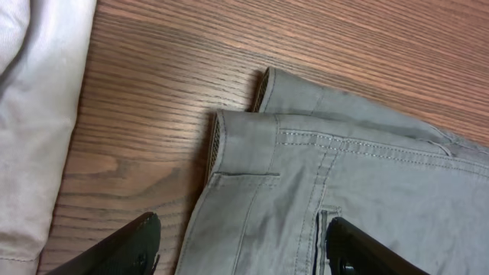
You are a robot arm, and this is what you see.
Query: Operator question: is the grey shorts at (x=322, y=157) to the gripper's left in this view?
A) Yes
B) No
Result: B) No
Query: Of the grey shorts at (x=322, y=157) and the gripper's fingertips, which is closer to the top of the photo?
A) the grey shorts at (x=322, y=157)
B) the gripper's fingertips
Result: A) the grey shorts at (x=322, y=157)
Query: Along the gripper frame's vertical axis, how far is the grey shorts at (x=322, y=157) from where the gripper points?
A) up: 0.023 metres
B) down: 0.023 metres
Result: B) down: 0.023 metres
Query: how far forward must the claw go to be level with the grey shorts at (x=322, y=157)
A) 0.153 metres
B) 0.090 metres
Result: B) 0.090 metres
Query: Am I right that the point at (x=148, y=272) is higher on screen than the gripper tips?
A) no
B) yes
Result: A) no
